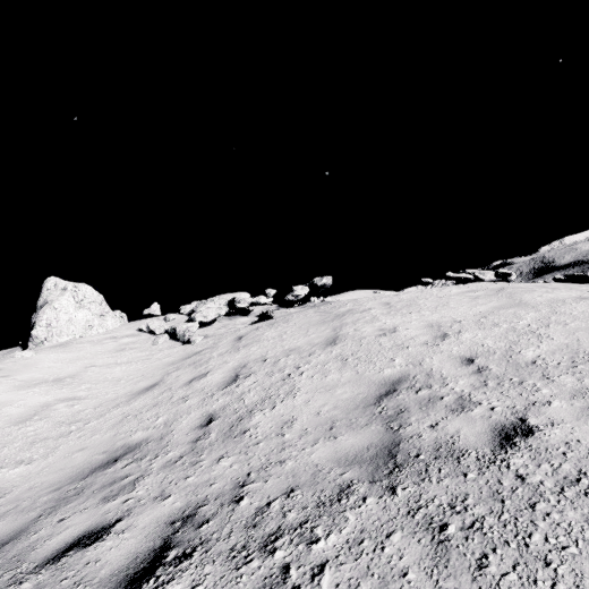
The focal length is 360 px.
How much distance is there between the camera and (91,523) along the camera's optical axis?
12.5 feet

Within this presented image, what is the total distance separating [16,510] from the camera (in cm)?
462

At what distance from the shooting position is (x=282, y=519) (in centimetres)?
306

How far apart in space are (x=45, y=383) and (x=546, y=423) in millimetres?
10065

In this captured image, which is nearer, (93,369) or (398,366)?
(398,366)

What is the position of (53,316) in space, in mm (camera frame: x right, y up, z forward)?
(-8162, -754, 12313)

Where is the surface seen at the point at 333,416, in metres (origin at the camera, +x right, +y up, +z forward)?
(0.52, -1.64, 4.99)

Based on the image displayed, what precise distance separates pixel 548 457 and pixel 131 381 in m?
8.44

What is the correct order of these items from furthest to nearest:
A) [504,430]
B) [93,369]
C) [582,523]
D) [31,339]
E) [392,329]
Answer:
[31,339] > [93,369] > [392,329] > [504,430] > [582,523]

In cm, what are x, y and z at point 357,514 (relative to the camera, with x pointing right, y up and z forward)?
(48, -168, 287)

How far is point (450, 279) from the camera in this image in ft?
41.6

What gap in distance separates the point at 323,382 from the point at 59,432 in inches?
195

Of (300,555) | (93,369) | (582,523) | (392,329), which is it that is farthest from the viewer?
(93,369)

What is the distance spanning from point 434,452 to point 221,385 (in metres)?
4.45

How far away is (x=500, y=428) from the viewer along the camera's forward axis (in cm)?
358

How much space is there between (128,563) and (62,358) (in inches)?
373

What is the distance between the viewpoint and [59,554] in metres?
3.41

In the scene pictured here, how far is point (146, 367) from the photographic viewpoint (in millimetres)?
9742

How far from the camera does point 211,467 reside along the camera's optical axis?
4398 millimetres

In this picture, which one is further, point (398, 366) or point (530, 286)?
point (530, 286)

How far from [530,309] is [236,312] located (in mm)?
10174

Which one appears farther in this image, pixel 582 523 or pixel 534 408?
pixel 534 408

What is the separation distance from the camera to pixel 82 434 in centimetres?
653
